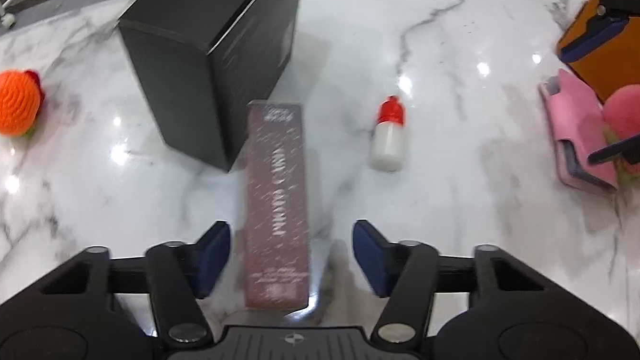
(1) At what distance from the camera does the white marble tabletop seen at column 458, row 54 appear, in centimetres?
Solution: 26.9 cm
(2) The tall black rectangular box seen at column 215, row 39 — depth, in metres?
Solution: 0.117 m
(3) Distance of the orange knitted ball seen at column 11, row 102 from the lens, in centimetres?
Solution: 16.7 cm
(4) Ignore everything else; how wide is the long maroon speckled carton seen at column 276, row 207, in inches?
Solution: 0.9 in
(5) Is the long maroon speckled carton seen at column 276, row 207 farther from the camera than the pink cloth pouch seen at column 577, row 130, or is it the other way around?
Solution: The pink cloth pouch
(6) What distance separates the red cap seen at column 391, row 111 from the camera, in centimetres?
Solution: 21.2 cm
